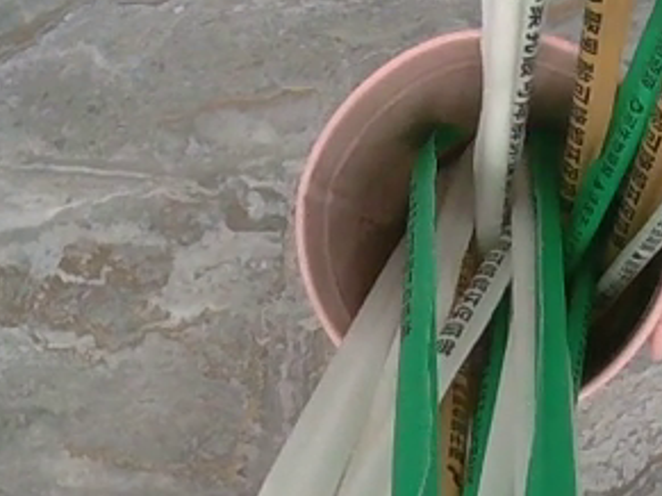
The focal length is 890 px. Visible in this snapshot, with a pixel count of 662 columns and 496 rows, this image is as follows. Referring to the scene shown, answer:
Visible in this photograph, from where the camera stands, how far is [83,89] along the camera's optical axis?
0.38m

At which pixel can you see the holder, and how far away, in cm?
[344,180], 23.8 cm

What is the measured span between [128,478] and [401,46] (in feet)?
0.66

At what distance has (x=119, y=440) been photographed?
36.0 cm

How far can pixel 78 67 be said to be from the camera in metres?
0.38

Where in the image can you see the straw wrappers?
[551,419]

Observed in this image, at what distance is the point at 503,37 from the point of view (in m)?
0.20

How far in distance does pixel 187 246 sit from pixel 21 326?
8.1 centimetres

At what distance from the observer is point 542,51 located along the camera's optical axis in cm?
21.5

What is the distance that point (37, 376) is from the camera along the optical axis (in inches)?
14.69

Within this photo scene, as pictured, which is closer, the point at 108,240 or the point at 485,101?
the point at 485,101

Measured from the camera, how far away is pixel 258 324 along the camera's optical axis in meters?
0.35

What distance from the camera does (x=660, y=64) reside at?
180 millimetres

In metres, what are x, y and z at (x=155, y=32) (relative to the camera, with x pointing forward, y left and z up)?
(0.371, 0.070, 0.086)

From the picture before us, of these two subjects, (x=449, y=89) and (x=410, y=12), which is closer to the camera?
(x=449, y=89)

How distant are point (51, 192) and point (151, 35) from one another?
0.251 feet

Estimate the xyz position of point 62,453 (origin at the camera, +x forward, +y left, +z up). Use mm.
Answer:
(367, 109, -84)

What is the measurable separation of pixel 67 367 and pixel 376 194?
17.9 cm
